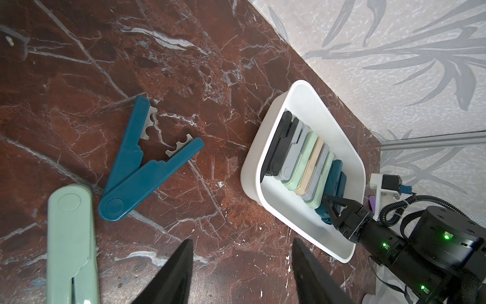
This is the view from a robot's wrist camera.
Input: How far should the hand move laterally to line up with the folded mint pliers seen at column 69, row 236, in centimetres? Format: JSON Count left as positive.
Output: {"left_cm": 16.9}
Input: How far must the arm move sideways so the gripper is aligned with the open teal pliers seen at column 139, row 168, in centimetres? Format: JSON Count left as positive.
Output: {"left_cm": 12.4}
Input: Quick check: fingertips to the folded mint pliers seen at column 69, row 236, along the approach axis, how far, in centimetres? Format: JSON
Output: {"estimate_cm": 5.1}
